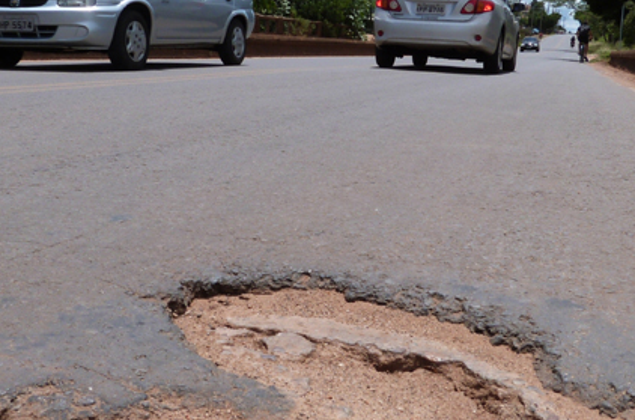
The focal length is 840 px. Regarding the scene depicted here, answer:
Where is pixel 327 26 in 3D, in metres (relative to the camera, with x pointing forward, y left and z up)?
(29.26, -0.33, 6.34)

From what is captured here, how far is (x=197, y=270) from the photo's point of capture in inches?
100

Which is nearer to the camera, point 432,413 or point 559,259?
point 432,413

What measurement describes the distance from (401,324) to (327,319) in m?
0.20

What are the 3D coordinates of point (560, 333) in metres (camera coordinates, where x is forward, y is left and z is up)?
(2.23, -0.63, -0.32)

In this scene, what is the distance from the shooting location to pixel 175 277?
2.47 m

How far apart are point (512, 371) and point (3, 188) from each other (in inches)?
89.0

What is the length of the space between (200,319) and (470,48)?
10964 millimetres

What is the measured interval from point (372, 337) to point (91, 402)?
0.78 m

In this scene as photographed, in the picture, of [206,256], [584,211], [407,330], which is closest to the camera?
[407,330]

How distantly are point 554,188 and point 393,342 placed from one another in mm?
2123

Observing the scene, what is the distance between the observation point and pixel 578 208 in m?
3.63

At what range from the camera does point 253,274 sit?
258 centimetres

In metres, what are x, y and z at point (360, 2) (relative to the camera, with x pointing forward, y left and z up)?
(32.09, -1.61, 7.85)

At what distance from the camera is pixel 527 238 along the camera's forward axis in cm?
311

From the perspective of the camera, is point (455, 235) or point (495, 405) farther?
point (455, 235)

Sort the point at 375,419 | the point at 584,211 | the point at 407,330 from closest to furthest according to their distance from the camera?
the point at 375,419
the point at 407,330
the point at 584,211

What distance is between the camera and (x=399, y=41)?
1255cm

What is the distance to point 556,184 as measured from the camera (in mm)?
4134

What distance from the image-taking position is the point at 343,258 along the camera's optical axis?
2.77m

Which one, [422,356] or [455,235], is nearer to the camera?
[422,356]

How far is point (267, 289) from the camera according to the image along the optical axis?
2514 millimetres

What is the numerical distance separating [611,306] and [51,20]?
7564 mm
